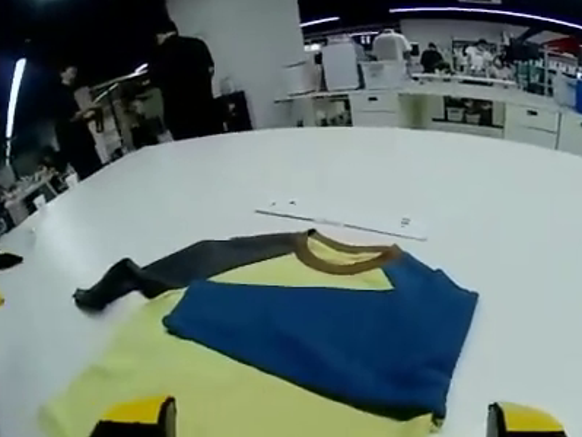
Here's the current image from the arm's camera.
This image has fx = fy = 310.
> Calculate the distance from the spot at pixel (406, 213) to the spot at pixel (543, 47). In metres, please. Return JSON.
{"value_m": 5.9}
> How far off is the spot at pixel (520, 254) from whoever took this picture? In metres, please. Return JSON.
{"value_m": 0.3}
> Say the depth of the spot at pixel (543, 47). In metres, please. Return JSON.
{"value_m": 3.4}
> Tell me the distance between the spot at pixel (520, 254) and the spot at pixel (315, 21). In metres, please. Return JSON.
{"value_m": 6.6}
